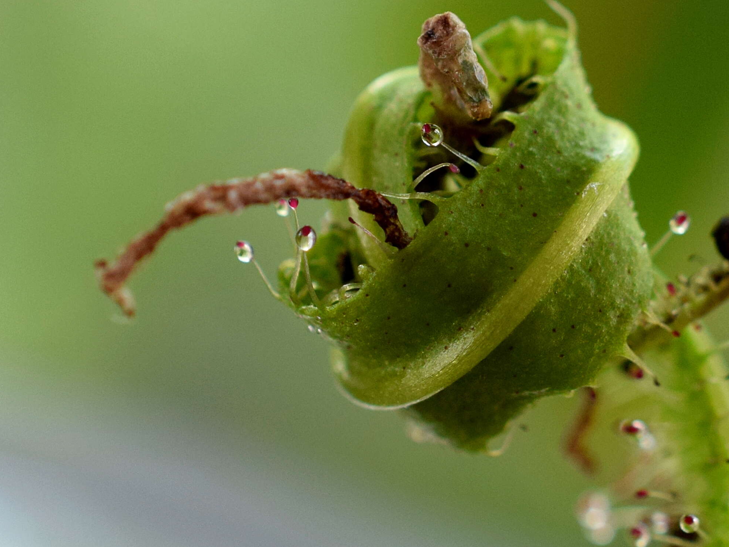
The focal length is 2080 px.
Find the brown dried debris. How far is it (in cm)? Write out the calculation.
Position in the image: (242, 201)
Edges: (96, 263), (378, 190)
Size in pixels = sqrt((378 - 96)^2 + (263 - 190)^2) = 291 px
Real size: about 1.1 cm
Distance from the camera = focal length * real size / size in pixels = 2080 * 1.1 / 291 = 7.9 cm
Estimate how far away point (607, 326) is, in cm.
8.3
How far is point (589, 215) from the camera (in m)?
0.081
